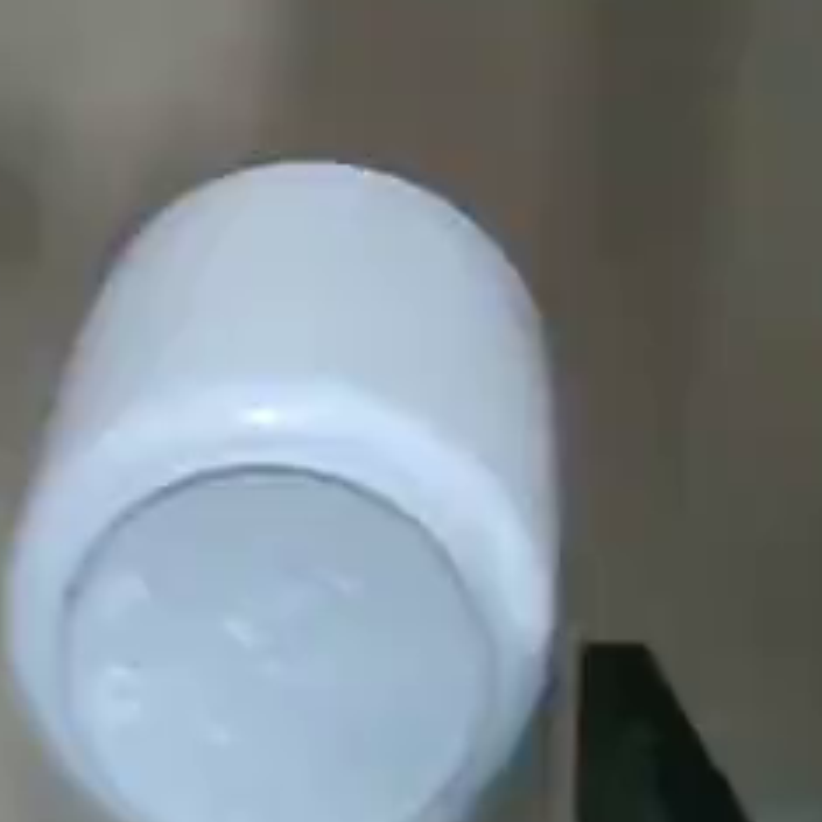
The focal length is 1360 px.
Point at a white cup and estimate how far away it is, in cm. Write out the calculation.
Pixel: (288, 547)
Edges: (22, 522), (557, 522)
Apparent span = 557 − 22 = 535 px
Actual span ≈ 5.4 cm
Distance = focal length × actual span ÷ apparent span = 1360 × 5.4 ÷ 535 = 13.7 cm
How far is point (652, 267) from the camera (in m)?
0.207
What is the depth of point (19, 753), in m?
0.233
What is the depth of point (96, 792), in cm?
14.0
